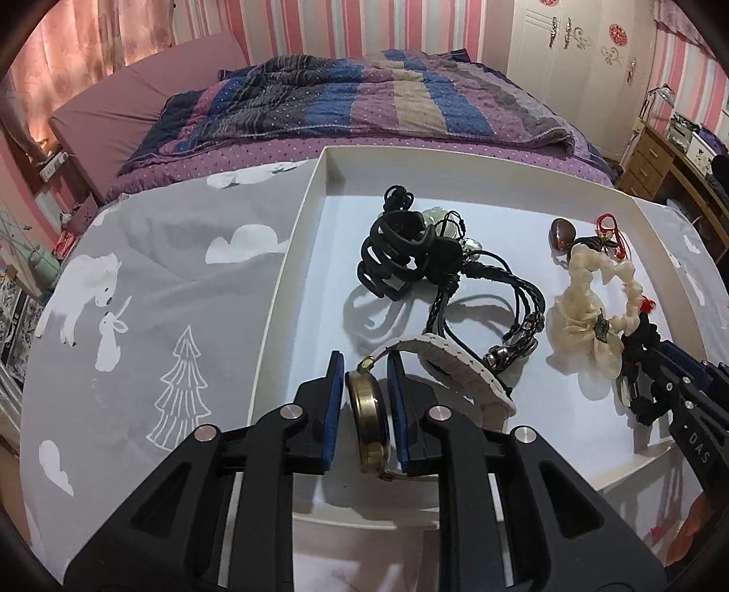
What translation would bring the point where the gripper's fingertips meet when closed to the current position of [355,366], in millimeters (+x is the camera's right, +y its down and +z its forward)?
(-4, 4, 11)

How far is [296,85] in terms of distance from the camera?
114.0 centimetres

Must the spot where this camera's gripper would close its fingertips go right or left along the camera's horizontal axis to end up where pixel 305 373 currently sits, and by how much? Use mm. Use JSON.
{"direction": "left", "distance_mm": 30}

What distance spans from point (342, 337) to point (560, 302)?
14.0cm

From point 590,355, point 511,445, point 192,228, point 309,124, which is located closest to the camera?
point 511,445

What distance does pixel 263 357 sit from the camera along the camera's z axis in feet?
0.37

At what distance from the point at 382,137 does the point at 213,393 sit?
0.89m

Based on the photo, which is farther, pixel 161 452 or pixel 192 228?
pixel 192 228

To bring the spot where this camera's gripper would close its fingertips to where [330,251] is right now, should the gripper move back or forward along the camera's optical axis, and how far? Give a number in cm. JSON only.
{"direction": "forward", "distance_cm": 5.5}

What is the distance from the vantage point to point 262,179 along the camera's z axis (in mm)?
235

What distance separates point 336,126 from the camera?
31.97 inches

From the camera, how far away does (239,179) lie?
0.24 m

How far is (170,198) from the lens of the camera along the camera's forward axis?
23.5 centimetres

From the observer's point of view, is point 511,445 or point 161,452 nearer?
point 511,445

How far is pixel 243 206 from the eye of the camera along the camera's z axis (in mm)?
215

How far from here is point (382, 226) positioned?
0.440 ft

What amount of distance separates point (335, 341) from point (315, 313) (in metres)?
0.02

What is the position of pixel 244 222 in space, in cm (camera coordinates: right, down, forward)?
(-9.4, -5.3, 20.3)

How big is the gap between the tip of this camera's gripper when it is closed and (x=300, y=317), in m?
0.05

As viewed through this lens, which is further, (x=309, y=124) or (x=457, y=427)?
(x=309, y=124)

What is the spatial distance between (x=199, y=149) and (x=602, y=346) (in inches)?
48.07

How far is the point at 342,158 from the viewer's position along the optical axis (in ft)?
0.69

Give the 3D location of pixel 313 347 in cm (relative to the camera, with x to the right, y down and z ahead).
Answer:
(-2.7, 3.0, 14.8)

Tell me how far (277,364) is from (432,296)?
95 mm

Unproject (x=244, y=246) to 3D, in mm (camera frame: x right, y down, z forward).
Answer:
(-86, -32, 190)

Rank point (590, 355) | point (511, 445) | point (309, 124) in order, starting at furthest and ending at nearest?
point (309, 124), point (590, 355), point (511, 445)

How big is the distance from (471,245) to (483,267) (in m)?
0.02
